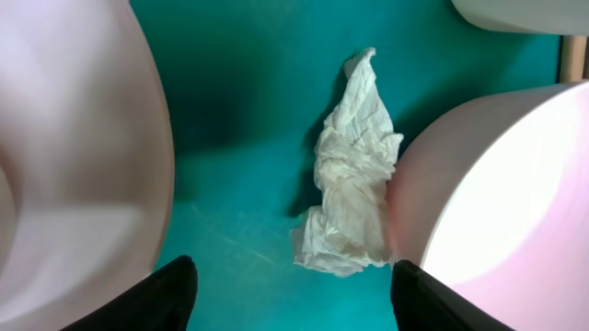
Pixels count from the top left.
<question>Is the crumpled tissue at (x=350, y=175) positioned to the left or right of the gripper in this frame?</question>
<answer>Right, I think.</answer>
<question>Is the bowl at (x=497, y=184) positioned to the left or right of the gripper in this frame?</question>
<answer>Right, I think.</answer>
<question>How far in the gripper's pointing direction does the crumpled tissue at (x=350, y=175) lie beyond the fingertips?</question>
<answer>About 2.6 cm, forward only.</answer>
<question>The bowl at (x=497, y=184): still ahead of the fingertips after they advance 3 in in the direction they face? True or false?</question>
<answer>false</answer>
